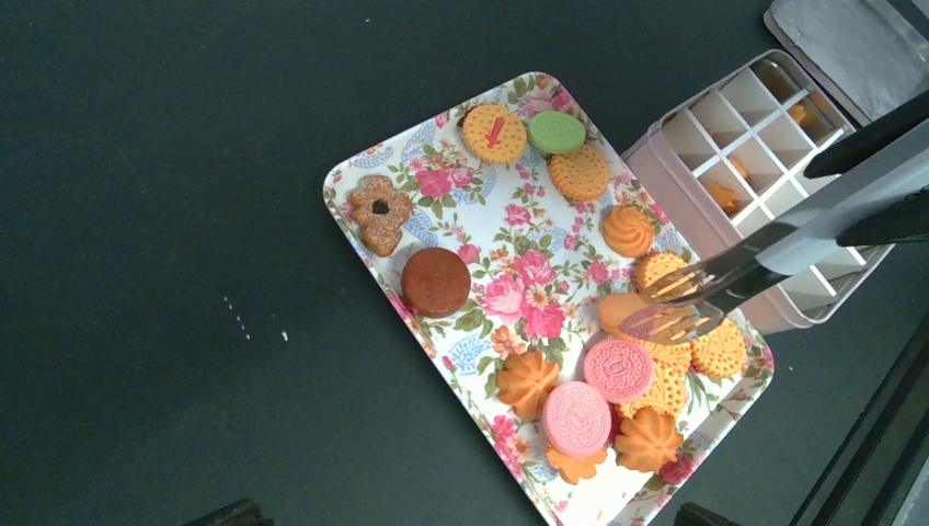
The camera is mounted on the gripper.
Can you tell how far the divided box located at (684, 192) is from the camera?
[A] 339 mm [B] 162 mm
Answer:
A
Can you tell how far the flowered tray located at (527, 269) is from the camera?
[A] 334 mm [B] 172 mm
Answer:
A
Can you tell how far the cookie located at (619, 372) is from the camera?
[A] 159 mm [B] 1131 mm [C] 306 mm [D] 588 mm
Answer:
C
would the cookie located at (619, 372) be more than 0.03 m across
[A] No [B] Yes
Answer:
B
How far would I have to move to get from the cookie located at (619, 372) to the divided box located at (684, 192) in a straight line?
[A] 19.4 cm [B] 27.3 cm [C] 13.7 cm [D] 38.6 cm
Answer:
C
